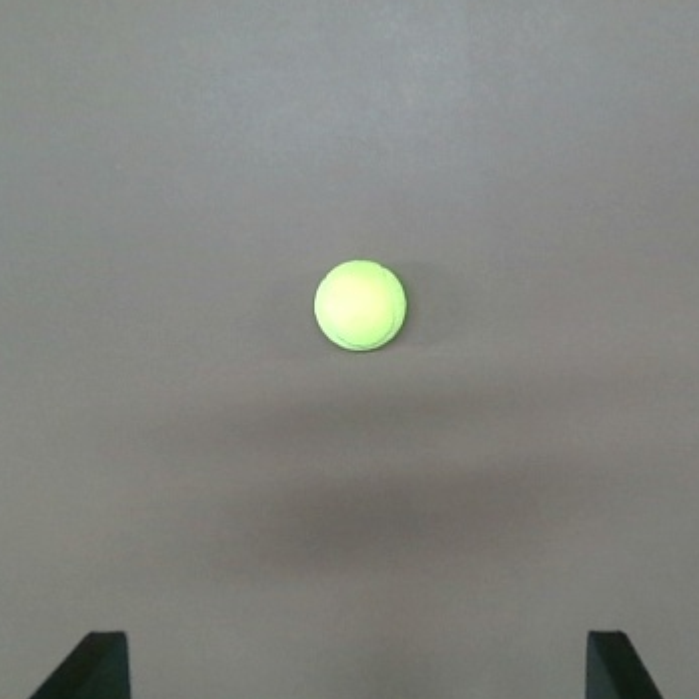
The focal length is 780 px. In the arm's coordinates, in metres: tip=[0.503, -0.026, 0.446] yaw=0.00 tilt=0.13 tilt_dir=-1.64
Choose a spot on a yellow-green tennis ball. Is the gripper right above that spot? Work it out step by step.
Yellow-green tennis ball: pixel (359, 301)
Going straight down, the gripper lands at: (399, 314)
Offset right in the picture ≈ -0.027 m
Offset up in the picture ≈ 0.012 m
Picture right, in the arm's axes = (cos(yaw), sin(yaw)) = (cos(0.00), sin(0.00)) = (1.000, 0.000)
Picture up, in the arm's axes = (-sin(yaw), cos(yaw)) = (0.000, 1.000)
Move = offset right × picture right + offset up × picture up = -0.027 × (1.000, 0.000) + 0.012 × (0.000, 1.000) = (-0.027, 0.012) m
New position = tip + move = (0.503, -0.026) + (-0.027, 0.012) = (0.476, -0.014) m
Distance to move = √((-0.027)² + 0.012²) = 0.030 m
Lined up (within 0.02 m)? 0.030 ≥ 0.02, so no
